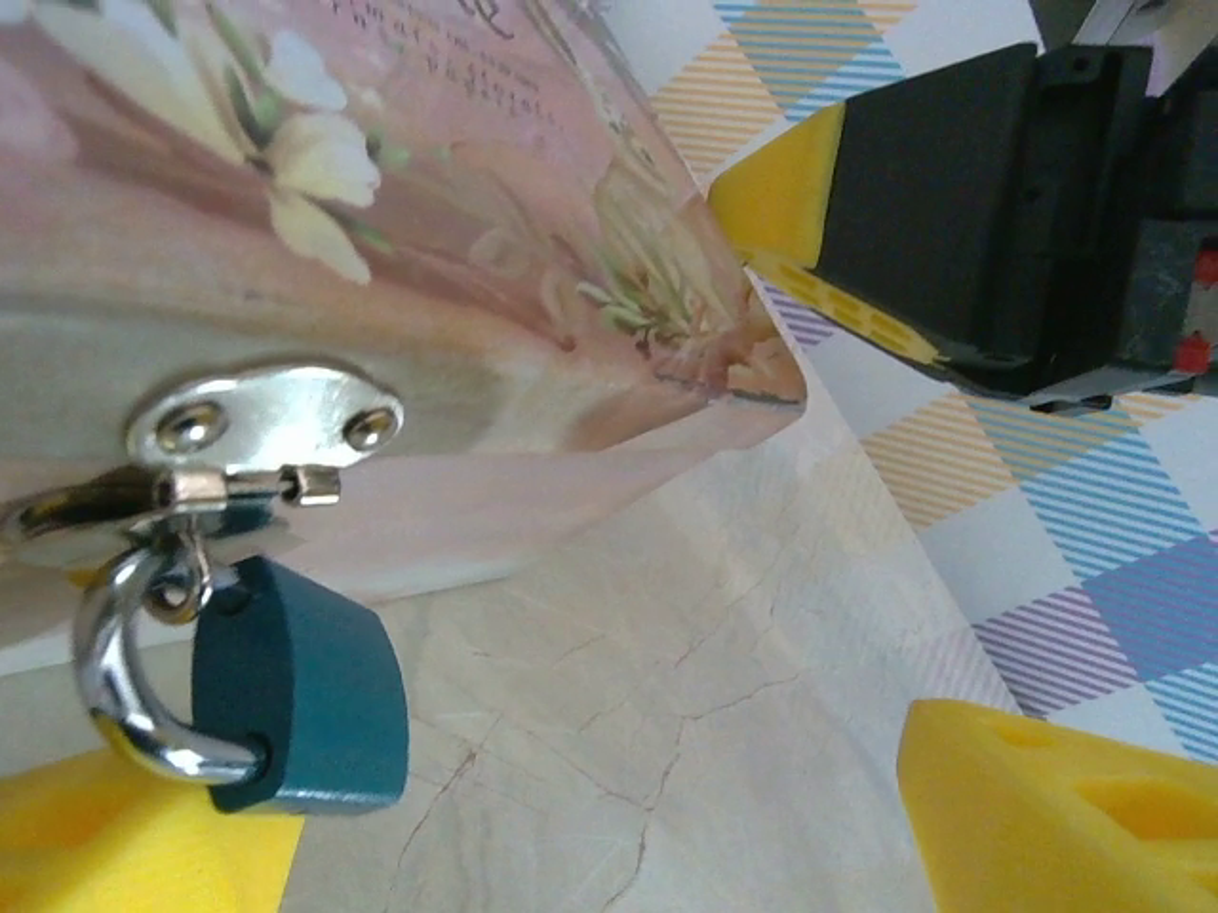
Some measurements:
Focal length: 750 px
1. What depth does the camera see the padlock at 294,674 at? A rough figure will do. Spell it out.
seventy millimetres
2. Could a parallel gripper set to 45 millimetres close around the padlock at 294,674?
yes
